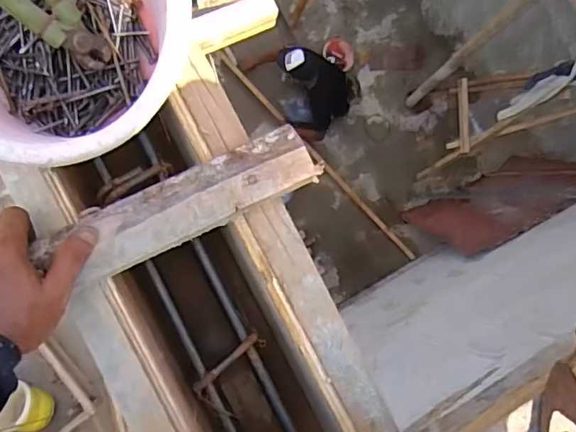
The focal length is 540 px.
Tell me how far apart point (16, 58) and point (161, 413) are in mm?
339

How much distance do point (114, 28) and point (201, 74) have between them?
0.285 feet

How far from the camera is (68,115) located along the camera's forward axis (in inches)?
18.25

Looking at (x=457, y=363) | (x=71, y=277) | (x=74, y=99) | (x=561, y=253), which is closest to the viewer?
(x=71, y=277)

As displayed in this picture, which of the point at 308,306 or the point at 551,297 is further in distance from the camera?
the point at 551,297

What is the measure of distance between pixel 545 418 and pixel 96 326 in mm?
386

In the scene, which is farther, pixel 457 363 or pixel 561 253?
pixel 561 253

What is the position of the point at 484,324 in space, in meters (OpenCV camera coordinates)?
(0.742, 0.408, 2.055)

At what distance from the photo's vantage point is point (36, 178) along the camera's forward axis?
1.570 ft

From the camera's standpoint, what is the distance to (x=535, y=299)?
6.689ft

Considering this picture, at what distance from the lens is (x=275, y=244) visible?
503mm

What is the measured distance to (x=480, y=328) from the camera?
2040 millimetres

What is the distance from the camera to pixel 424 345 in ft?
7.022

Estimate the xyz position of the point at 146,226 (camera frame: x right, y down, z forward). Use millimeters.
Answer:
(-120, 9, 452)

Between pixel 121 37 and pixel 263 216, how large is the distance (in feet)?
0.678

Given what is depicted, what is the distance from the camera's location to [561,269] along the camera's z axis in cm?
218.7

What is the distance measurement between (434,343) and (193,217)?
1.827 metres

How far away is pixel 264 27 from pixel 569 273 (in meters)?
1.740

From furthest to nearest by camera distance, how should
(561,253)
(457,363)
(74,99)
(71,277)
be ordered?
(561,253) → (457,363) → (74,99) → (71,277)

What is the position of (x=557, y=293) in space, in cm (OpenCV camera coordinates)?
(98.2, 28.3, 199.2)

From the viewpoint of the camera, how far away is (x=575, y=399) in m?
0.420

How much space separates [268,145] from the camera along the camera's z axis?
47.7 cm

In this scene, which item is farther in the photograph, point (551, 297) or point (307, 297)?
point (551, 297)
